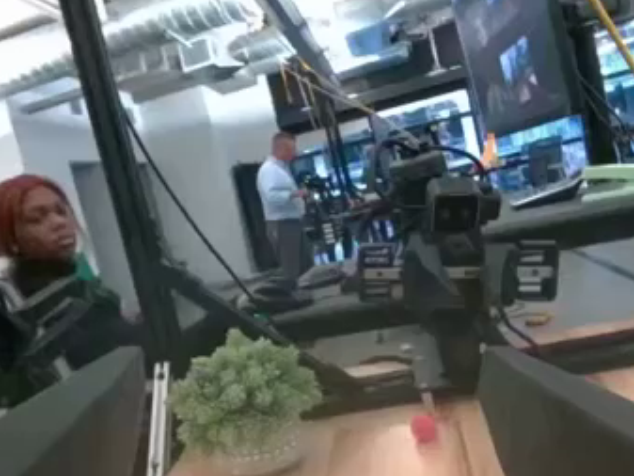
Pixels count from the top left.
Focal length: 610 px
**Question:** What is the distance between the camera and the spot at pixel [411, 66]? [centimeters] No need to be exact.
**Answer:** approximately 565 cm

**Question:** How far is the spot at pixel [411, 66] located from the spot at pixel [149, 40]? [centimeters] No need to be exact.
**Answer:** approximately 233 cm

**Question:** Tell me how far into the scene the spot at pixel [505, 228] sits, measured from the camera. [centimeters] No need to be exact.
**Answer:** approximately 105 cm

**Question:** Pick the farther one: the spot at pixel [388, 40] or the spot at pixel [128, 243].
**Answer:** the spot at pixel [388, 40]

